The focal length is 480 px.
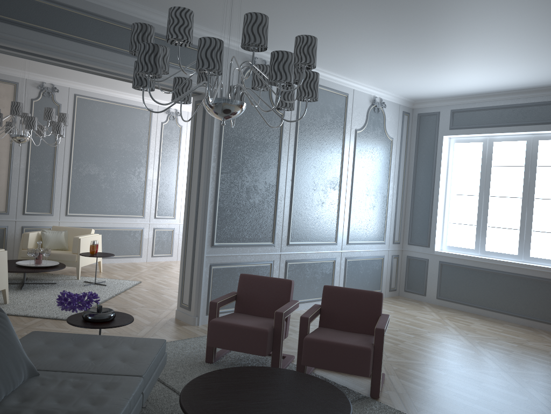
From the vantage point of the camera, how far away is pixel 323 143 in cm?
556

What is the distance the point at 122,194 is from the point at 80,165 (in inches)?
31.4

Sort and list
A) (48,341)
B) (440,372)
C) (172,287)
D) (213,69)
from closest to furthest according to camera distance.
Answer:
(213,69), (48,341), (440,372), (172,287)

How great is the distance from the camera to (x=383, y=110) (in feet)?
20.6

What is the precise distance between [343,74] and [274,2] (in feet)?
6.78

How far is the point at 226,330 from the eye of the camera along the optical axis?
132 inches

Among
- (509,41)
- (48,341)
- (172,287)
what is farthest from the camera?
(172,287)

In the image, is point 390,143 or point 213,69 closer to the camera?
point 213,69

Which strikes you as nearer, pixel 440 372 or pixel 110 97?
pixel 440 372

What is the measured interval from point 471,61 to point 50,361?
4.41 meters

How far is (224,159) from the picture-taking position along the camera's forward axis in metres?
4.62

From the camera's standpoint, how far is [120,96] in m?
7.64

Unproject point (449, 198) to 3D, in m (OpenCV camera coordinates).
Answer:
(2.36, 0.00, 6.47)

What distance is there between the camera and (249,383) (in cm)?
262

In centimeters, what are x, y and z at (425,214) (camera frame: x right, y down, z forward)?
(206, 22, 653)

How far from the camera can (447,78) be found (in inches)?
212

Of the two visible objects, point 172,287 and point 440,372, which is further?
point 172,287

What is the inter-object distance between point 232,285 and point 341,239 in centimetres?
171

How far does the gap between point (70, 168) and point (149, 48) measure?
5.59 m

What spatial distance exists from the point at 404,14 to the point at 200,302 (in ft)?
10.1

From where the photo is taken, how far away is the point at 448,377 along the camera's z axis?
3639mm

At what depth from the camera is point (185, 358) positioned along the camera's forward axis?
358cm

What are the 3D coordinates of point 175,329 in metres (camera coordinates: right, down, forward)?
(-0.91, 1.19, 4.33)
